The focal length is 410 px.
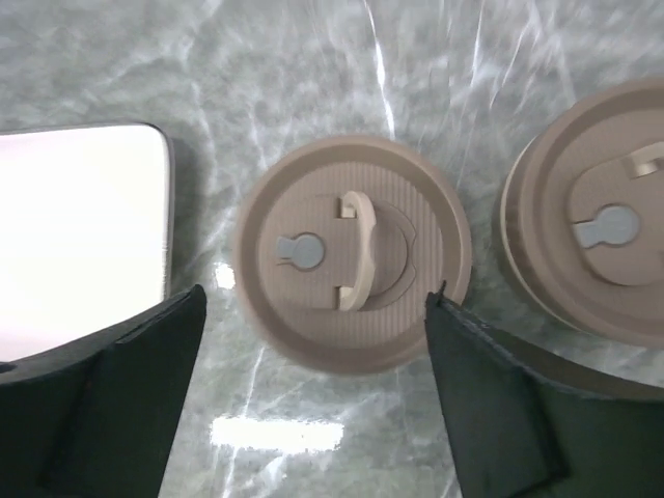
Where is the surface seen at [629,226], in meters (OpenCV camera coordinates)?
(0.126, -0.011, 0.169)

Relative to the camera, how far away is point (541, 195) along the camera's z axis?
7.06 inches

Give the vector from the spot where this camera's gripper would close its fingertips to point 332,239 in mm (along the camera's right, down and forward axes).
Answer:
(7, -24, 46)

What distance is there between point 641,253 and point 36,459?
209 millimetres

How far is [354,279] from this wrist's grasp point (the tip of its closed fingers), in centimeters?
4.5

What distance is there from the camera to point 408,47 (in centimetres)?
26.4

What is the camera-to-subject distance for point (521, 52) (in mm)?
251

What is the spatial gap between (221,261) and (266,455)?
0.13 m

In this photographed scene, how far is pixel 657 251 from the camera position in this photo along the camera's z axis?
0.551 ft

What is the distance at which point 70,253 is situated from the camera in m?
0.27

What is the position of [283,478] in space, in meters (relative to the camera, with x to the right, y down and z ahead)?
(-0.029, 0.140, 0.248)

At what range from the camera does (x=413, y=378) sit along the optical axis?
241mm

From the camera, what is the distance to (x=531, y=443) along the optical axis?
71 millimetres

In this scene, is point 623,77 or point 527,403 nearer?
point 527,403

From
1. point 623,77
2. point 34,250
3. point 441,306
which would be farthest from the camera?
point 34,250

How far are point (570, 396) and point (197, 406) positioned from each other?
24.9cm

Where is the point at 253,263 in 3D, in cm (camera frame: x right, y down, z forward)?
(-3.8, 0.6, 20.4)

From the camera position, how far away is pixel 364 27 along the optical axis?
0.889 feet

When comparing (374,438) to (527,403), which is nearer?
(527,403)

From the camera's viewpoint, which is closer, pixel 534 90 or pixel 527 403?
pixel 527 403

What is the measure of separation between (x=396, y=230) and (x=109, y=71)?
0.26m

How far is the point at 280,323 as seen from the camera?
199 millimetres

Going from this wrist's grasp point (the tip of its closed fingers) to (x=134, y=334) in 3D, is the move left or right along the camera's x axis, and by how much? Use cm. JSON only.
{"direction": "left", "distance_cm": 4.1}

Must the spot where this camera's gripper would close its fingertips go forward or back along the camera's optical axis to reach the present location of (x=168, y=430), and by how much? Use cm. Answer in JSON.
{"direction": "back", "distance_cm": 3.2}

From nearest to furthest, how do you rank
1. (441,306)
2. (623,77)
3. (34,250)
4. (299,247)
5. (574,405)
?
(574,405)
(441,306)
(299,247)
(623,77)
(34,250)

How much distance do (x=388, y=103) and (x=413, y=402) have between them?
0.612ft

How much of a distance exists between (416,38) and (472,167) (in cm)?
9.4
